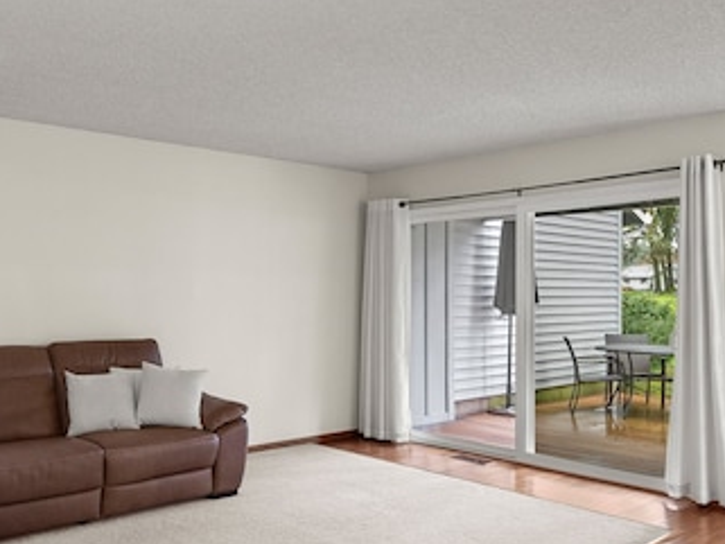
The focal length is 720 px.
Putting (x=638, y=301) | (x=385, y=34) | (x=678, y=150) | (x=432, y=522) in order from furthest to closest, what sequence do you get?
(x=638, y=301)
(x=678, y=150)
(x=432, y=522)
(x=385, y=34)

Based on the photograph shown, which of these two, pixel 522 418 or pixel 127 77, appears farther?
pixel 522 418

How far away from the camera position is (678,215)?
5130 mm

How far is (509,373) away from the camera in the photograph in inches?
286

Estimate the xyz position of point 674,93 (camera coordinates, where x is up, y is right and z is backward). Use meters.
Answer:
(1.01, 1.73, -4.48)

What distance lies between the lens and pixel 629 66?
3.92 meters

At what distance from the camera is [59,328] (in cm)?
477

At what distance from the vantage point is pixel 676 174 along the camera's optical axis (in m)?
5.13

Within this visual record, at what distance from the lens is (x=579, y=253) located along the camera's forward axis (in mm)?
6420

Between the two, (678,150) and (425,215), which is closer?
(678,150)

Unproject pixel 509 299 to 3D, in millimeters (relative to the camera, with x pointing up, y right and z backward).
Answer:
(-264, 1335, -7096)

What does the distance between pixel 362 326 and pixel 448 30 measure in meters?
3.88

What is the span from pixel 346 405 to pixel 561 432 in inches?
72.7

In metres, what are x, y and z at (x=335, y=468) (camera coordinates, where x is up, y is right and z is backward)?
(-1.50, -0.23, -5.47)

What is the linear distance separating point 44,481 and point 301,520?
1488 mm

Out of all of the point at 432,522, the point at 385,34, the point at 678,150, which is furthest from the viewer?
the point at 678,150

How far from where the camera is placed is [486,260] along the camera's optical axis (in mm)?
7357

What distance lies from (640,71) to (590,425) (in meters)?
3.55

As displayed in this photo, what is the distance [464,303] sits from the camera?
722 centimetres

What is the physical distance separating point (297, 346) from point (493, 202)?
2.04m

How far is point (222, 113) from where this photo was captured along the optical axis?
15.0 ft

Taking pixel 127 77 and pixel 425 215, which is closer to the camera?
pixel 127 77

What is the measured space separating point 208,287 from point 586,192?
114 inches
